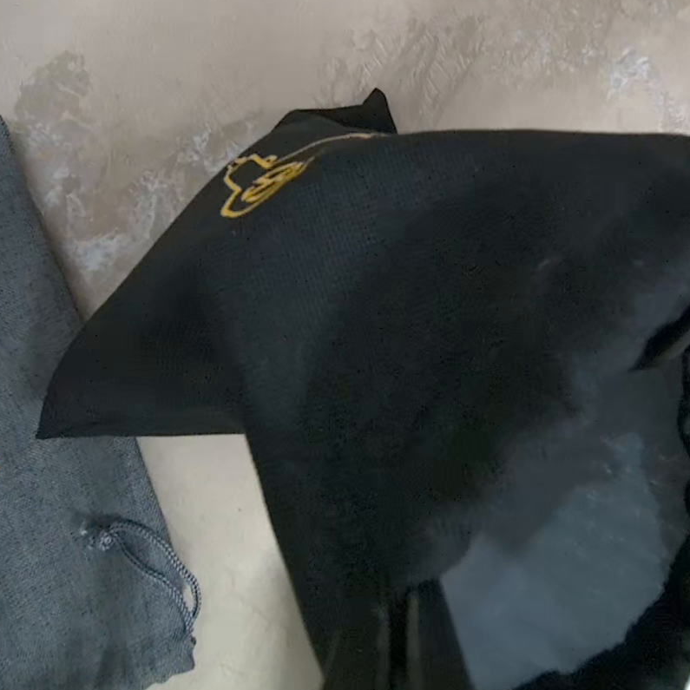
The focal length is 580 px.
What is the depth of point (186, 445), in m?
0.277
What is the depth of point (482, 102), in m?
0.307
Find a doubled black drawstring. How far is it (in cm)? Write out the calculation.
Pixel: (106, 534)
Edges: (98, 518), (198, 608)
Size in pixels = sqrt((198 - 98)^2 + (608 - 518)^2) = 135 px
Real size ≈ 6.0 cm
Depth = focal length * real size / size in pixels = 580 * 6.0 / 135 = 25.8 cm
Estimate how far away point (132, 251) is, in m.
0.278
